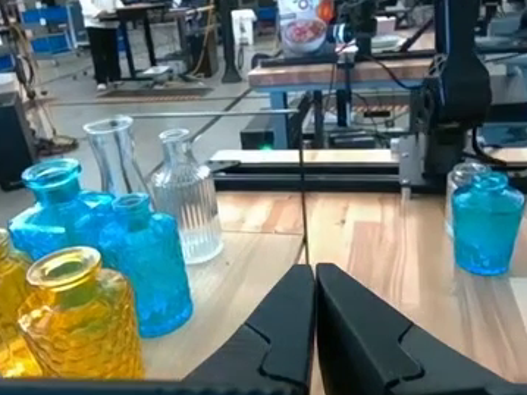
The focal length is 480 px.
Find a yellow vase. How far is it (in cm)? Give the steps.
Location: (77, 322)
Endpoints: (21, 312), (134, 312)
Apparent size = 134 - 21 = 113 px
True size ≈ 7.1 cm
Distance from the camera = focal length · true size / apparent size = 480 · 7.1 / 113 = 30.2 cm
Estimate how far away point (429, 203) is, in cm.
64.7
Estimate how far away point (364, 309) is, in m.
0.080
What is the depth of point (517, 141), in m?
1.953
